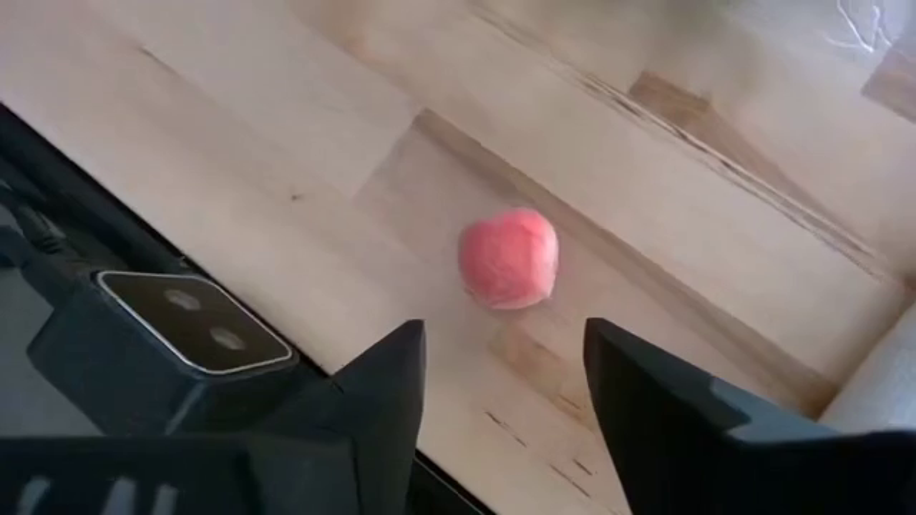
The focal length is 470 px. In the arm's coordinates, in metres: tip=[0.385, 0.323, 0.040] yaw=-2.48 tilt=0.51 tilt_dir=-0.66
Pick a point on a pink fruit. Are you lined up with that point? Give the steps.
Pink fruit: pixel (507, 258)
Spot straight below the gripper: (517, 333)
Error right in the image ≈ -0.003 m
Error up in the image ≈ 0.021 m
Image right, in the arm's axes = (cos(yaw), sin(yaw)) = (cos(-2.48), sin(-2.48)) = (-0.789, -0.614)
Image up, in the arm's axes = (-sin(yaw), cos(yaw)) = (0.614, -0.789)
Move = error right × image right + error up × image up = -0.003 × (-0.789, -0.614) + 0.021 × (0.614, -0.789) = (0.015, -0.015) m
New position = tip + move = (0.385, 0.323) + (0.015, -0.015) = (0.400, 0.308) m
Length of the move = √(0.015² + (-0.015)²) = 0.021 m
Lined up (within 0.02 m)? 0.021 ≥ 0.02, so no
